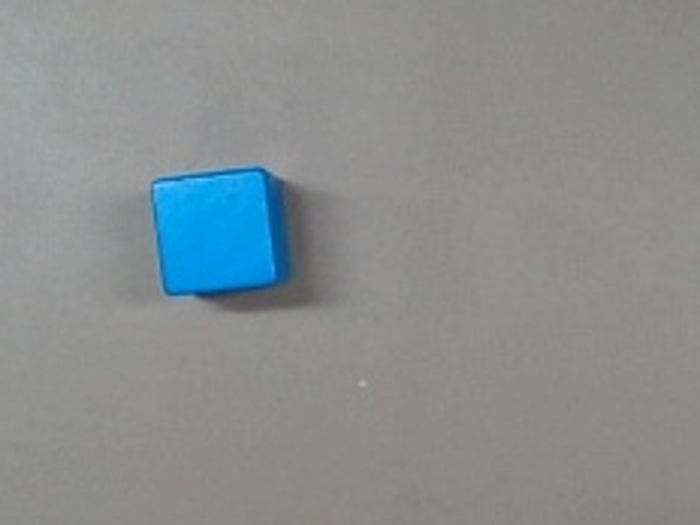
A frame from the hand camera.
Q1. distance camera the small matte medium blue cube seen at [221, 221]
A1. Its depth is about 49.4 centimetres.

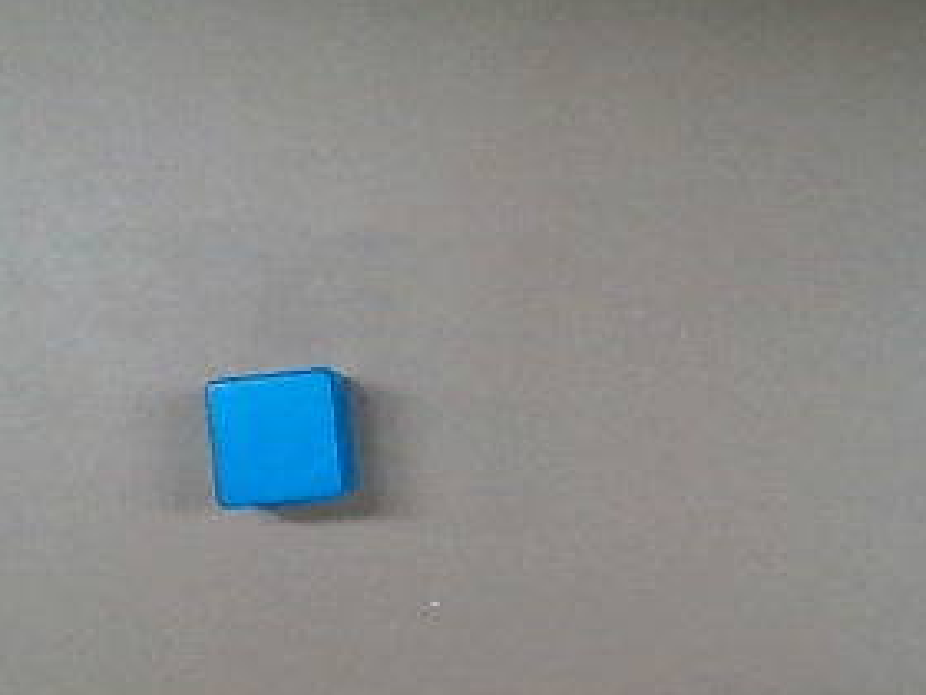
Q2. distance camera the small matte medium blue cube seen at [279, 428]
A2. Its depth is about 49.1 centimetres.

